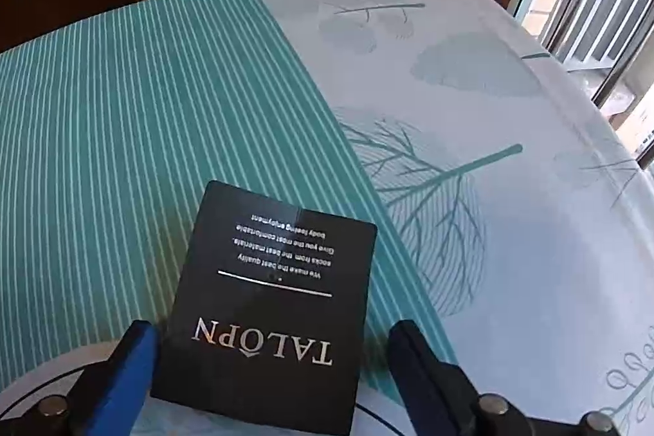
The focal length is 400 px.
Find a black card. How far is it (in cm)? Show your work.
Location: (265, 325)
Edge pixels: (177, 287), (362, 336)
Size in pixels = √((362 − 177)² + (336 − 287)²) = 191 px
Real size ≈ 5.9 cm
Depth = focal length × real size ÷ size in pixels = 400 × 5.9 ÷ 191 = 12.4 cm
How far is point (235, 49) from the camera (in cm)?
19.2
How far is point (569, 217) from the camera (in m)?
0.145
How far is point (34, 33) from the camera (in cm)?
61.7
